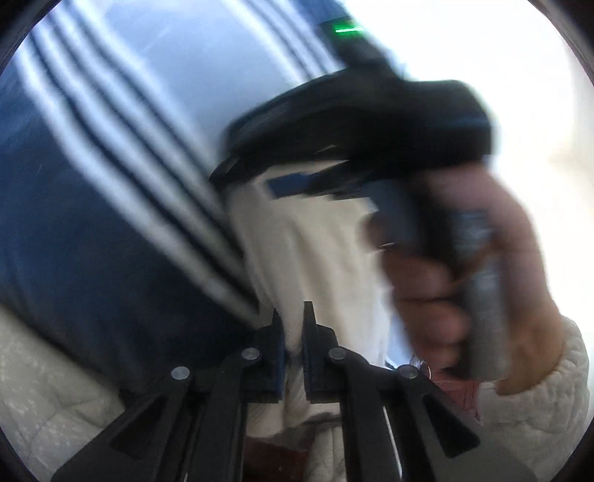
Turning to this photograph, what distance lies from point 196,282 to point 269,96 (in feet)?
0.727

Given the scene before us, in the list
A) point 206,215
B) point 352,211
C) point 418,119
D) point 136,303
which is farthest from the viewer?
point 352,211

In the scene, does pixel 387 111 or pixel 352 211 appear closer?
pixel 387 111

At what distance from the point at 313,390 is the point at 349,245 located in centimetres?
17.2

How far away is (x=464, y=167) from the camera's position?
0.216 ft

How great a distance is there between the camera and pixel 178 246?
11.9 cm

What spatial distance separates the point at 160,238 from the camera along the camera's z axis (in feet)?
0.362

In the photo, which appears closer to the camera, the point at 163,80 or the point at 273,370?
the point at 273,370

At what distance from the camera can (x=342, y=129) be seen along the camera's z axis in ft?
0.272

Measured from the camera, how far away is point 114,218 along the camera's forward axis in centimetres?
8.8

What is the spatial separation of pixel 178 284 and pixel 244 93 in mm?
190

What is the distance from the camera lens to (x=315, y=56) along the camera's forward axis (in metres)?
0.435

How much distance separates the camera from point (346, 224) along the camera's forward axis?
230mm

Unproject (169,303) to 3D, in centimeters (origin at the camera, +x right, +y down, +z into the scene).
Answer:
(-6.7, 3.0, 10.8)

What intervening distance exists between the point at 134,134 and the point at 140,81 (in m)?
0.048

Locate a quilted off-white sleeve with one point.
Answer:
(538,389)

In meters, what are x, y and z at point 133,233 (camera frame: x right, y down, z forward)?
(-0.083, -0.008, 0.097)

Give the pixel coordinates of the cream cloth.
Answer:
(307, 260)

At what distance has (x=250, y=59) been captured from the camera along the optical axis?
203mm
